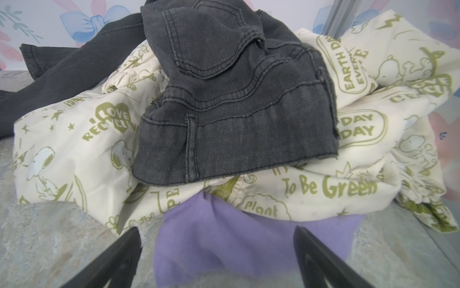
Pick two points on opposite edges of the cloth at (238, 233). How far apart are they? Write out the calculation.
Real size ≈ 17.1 cm
Endpoints: (155, 242), (360, 221)
Apparent size = sqrt((360 - 155)^2 + (242 - 221)^2) = 206 px
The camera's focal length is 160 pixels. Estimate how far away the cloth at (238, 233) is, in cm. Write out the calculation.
Distance = focal length * real size / apparent size = 160 * 17.1 / 206 = 13.3 cm
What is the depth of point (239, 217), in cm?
13.9
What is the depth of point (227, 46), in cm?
17.0
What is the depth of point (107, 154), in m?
0.130
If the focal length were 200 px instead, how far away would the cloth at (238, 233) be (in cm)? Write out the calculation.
Distance = focal length * real size / apparent size = 200 * 17.1 / 206 = 16.6 cm
